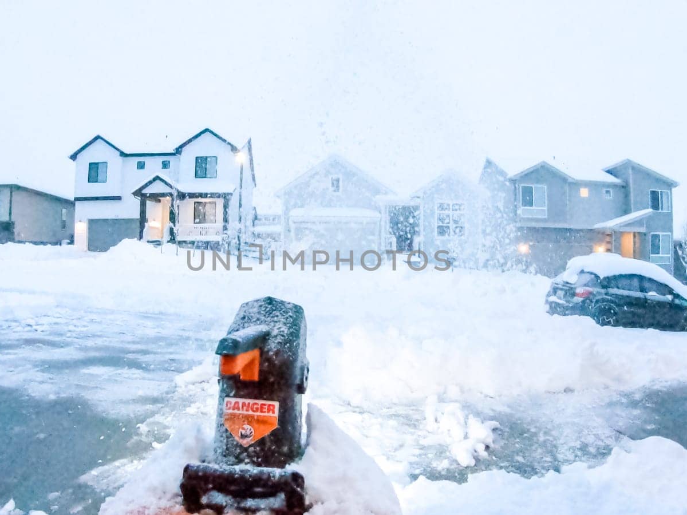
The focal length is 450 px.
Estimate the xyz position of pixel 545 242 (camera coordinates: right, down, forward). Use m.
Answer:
(8.16, -0.62, 18.73)

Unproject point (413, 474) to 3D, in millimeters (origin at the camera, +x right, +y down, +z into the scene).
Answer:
(424, 1339, 2798)

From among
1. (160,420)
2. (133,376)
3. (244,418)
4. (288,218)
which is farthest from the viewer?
(288,218)

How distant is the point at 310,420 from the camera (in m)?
1.92

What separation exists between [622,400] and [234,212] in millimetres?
19955

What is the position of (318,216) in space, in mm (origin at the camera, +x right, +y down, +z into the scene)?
(-1032, -1613, 17532)

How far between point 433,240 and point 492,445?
16550 millimetres

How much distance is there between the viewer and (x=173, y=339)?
21.4 ft

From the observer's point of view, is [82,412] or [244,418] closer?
[244,418]

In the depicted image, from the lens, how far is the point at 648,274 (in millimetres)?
8997

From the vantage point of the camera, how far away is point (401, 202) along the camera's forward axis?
1964 cm

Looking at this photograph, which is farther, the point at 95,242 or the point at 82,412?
the point at 95,242

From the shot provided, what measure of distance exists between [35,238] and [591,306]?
17.9 meters

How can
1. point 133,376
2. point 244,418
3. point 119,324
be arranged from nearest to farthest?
point 244,418, point 133,376, point 119,324

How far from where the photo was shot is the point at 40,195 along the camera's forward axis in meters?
17.0

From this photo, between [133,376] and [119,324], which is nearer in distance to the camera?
[133,376]

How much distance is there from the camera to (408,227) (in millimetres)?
20137

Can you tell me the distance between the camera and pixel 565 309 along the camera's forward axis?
28.4 feet

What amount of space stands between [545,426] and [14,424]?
414 cm

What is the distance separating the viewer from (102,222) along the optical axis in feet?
75.9

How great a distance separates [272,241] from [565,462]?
15.8 meters

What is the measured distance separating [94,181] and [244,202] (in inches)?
327

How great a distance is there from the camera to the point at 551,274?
17.5 metres
